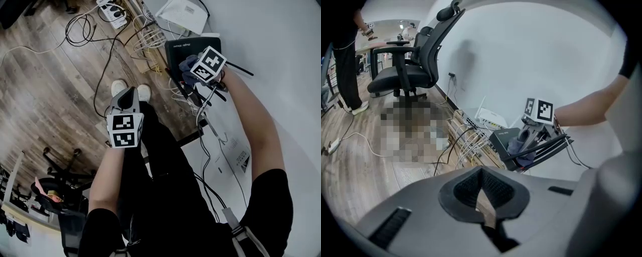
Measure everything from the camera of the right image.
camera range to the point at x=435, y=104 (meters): 0.927
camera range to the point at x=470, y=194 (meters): 0.077
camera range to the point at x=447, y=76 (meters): 0.884
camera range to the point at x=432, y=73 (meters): 0.435
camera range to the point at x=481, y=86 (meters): 0.603
